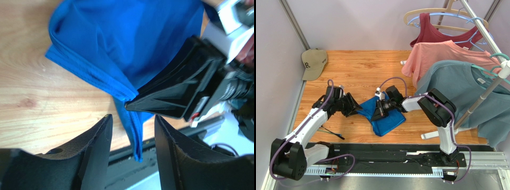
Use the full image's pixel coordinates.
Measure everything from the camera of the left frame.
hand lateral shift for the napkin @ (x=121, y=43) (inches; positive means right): -0.6
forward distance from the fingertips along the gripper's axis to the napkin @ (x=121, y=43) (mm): 109
